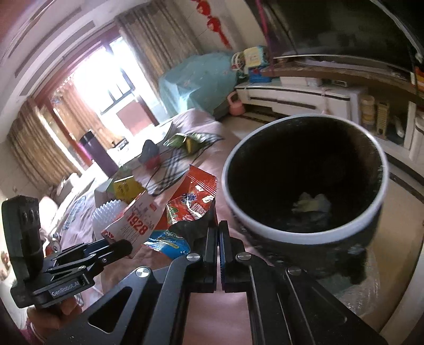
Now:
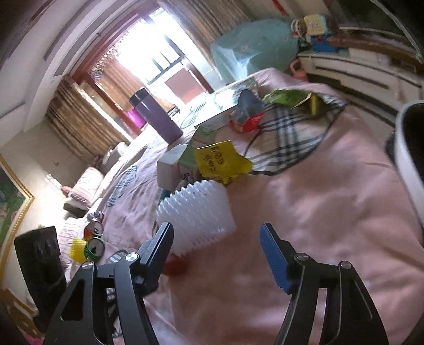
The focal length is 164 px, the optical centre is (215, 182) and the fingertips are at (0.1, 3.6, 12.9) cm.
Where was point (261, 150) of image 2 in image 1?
[155, 181]
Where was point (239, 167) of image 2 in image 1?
[138, 192]
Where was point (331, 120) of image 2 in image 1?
[198, 155]
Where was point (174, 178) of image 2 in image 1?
[104, 201]
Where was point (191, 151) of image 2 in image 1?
[112, 183]
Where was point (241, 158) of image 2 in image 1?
[140, 187]
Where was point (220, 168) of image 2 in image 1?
[126, 193]
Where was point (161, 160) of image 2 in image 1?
[97, 190]
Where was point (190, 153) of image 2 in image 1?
[112, 185]
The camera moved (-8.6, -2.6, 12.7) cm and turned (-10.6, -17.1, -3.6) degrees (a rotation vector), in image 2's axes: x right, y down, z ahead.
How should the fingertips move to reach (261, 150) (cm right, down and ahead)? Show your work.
In image 1: (155, 181)
Lens distortion: too large to triangulate
Estimated depth ≈ 21.9 cm
Right of the camera ≈ 6.5 cm
Down from the camera ≈ -4.4 cm
Offset = (right, down, depth) − fingertips = (6.5, -4.4, 21.9) − (0.1, 3.6, 12.9) = (6.4, -8.0, 9.0) cm
Between the fingers? no
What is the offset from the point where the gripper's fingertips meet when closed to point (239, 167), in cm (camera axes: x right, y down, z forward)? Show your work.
In image 1: (138, 192)
Lens distortion: too large to triangulate
Estimated depth ≈ 19.9 cm
Right of the camera = (x − centre x) × depth ÷ focal length = (239 − 215) × 19.9 ÷ 164 = 2.9 cm
Down from the camera = (y − centre y) × depth ÷ focal length = (167 − 182) × 19.9 ÷ 164 = -1.8 cm
Offset = (right, down, depth) − fingertips = (2.9, -1.8, 19.9) − (0.1, 3.6, 12.9) = (2.8, -5.4, 7.0) cm
Between the fingers? no
